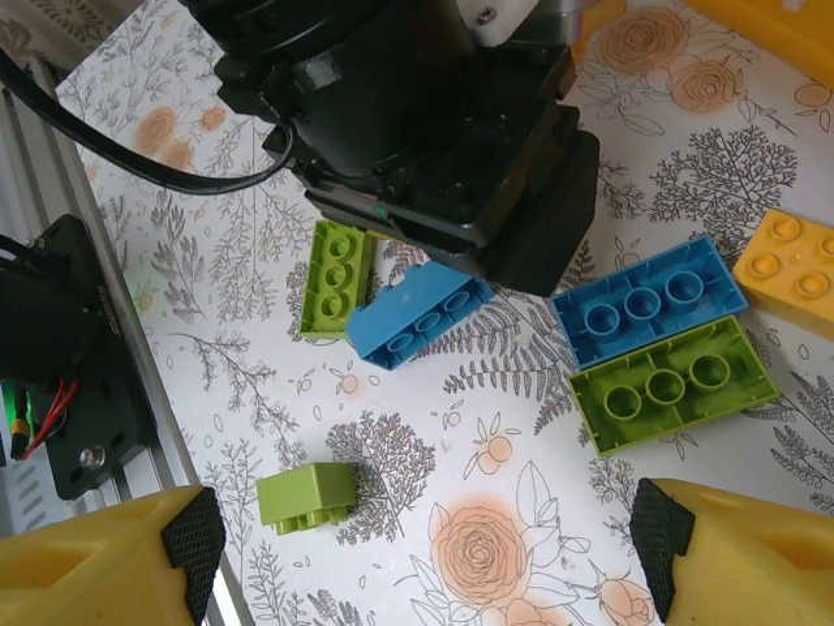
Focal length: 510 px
Query: From the camera's view, would pushing the blue brick at (682,287) on its right side make it slide toward the small green brick at (314,494)?
Result: yes
Query: If you flipped this picture across its vertical axis, on which side of the small green brick at (314,494) would the blue brick at (682,287) be: right or left?
Result: left
Query: Does the orange lego at (783,270) fall inside the left half of the frame?
Result: no
